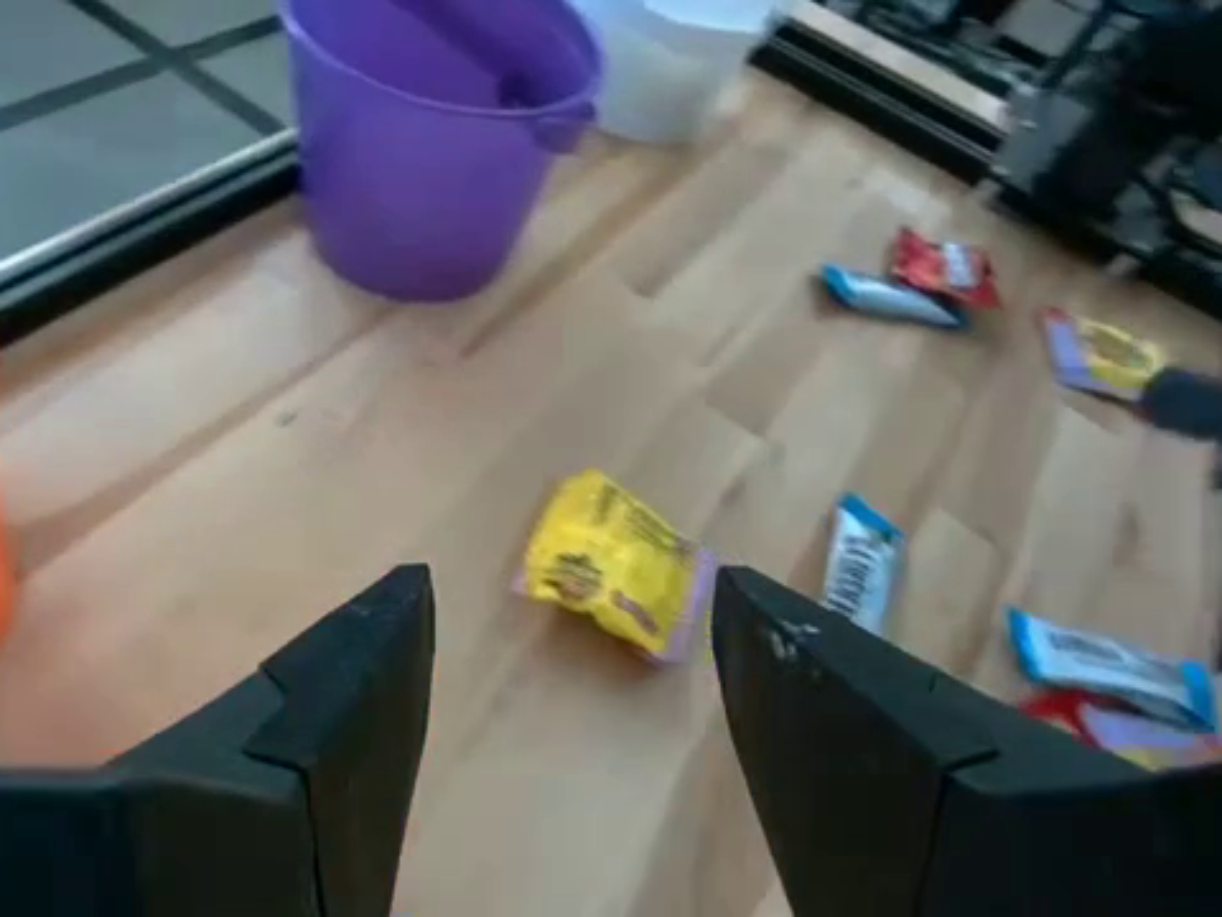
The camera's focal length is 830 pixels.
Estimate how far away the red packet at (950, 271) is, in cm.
49.5
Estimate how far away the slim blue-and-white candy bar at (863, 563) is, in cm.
34.7
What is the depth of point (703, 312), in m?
0.46
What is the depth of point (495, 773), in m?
0.28
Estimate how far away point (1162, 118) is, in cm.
55.0
